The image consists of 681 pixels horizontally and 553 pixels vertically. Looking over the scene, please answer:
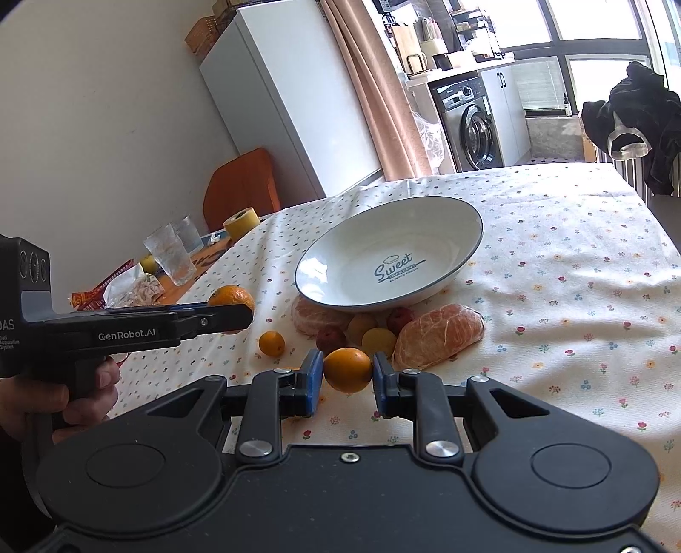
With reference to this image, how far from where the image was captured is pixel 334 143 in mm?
1154

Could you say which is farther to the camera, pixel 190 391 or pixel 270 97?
pixel 270 97

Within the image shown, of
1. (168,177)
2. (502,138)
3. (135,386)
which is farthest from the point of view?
(502,138)

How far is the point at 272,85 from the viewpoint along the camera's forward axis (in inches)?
37.59

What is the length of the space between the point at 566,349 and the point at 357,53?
133.5cm

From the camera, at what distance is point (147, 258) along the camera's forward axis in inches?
32.31

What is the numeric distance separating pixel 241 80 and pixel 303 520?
53.99 inches

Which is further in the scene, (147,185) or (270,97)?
(147,185)

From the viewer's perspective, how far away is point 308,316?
30.3 cm

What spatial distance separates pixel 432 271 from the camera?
31.2 cm

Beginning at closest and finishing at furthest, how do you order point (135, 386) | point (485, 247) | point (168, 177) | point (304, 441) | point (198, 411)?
point (198, 411) < point (304, 441) < point (485, 247) < point (135, 386) < point (168, 177)

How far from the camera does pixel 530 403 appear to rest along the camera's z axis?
0.227ft

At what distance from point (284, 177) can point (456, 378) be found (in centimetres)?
121.9

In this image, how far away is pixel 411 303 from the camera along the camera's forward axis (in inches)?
10.45

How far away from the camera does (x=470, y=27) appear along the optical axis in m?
1.907

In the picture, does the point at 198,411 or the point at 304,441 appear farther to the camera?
the point at 304,441

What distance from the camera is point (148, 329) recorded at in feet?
0.473

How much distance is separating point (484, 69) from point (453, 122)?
69.8 centimetres

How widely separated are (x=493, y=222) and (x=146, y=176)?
1.426m

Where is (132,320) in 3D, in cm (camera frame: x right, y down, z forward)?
(-11.6, 2.2, 13.9)

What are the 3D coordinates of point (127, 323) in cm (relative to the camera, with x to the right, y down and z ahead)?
(-11.8, 2.3, 13.7)

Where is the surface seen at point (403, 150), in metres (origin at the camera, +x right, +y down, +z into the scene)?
(0.230, -0.558, 1.271)

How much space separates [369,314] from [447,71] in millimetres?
1759
